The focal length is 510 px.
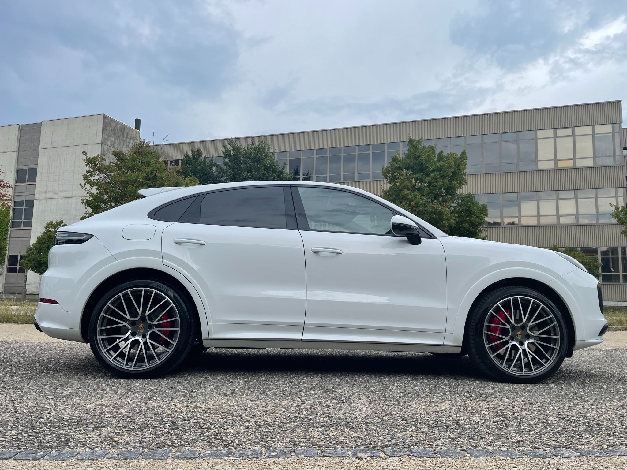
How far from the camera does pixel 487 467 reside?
89.4 inches

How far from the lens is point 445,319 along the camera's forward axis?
418 centimetres

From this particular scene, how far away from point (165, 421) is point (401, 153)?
35.4 m

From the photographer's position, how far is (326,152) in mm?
39125

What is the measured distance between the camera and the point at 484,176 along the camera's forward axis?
35.4 meters

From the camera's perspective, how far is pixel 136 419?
9.62ft

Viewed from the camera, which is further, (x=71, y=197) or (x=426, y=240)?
(x=71, y=197)

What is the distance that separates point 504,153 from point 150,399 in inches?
1390

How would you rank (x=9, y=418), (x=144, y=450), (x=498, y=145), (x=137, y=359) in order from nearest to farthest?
(x=144, y=450) → (x=9, y=418) → (x=137, y=359) → (x=498, y=145)

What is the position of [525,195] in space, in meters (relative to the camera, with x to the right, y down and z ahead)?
(14.30, -2.65, 34.53)

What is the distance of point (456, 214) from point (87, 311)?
22198 millimetres

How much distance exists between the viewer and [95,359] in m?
5.14

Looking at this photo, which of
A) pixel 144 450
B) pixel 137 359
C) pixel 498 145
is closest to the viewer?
pixel 144 450

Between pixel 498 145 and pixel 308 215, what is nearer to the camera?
pixel 308 215

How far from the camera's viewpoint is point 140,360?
13.6 ft

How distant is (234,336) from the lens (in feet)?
13.5

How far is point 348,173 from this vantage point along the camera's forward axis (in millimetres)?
38406

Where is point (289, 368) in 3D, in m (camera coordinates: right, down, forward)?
(-0.21, 1.21, 4.64)

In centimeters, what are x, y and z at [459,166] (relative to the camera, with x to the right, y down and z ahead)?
(735, -344, 2588)

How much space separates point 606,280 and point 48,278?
119 ft

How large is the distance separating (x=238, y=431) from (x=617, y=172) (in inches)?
1442

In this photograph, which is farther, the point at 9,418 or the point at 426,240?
the point at 426,240

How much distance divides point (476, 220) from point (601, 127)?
1533 cm
